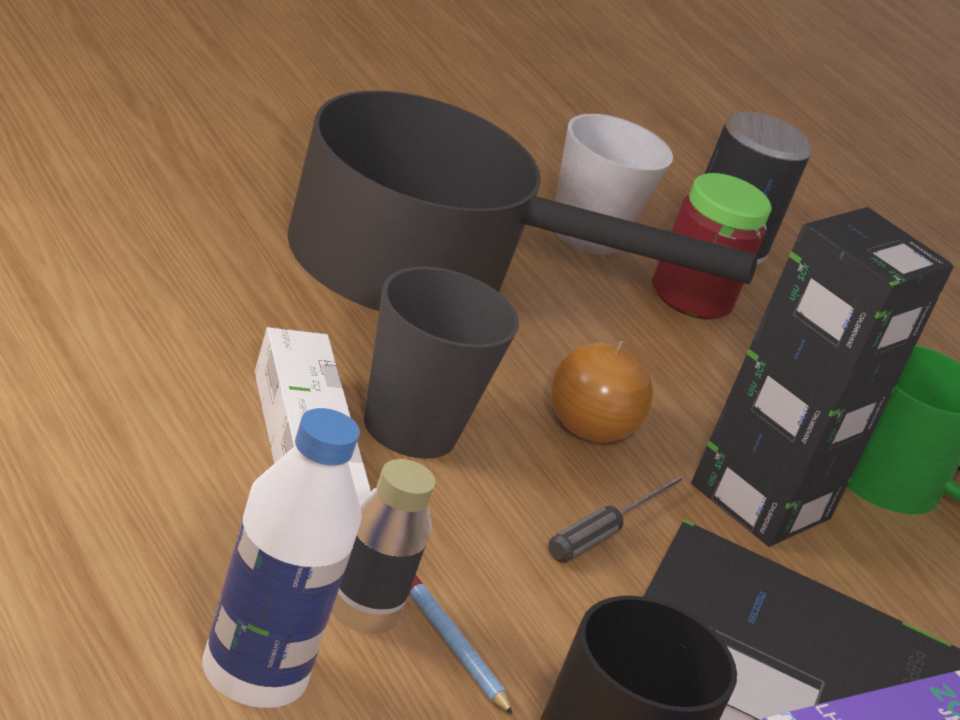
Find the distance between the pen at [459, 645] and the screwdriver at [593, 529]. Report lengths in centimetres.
15 centimeters
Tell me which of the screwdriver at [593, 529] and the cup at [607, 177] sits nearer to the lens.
the screwdriver
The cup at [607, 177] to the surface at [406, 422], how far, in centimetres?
36 centimeters
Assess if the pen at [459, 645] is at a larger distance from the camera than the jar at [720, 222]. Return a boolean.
false
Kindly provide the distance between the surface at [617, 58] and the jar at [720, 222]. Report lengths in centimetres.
48 centimeters
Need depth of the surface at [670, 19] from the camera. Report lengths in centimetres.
206 centimeters
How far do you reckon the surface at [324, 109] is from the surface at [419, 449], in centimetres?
30 centimeters
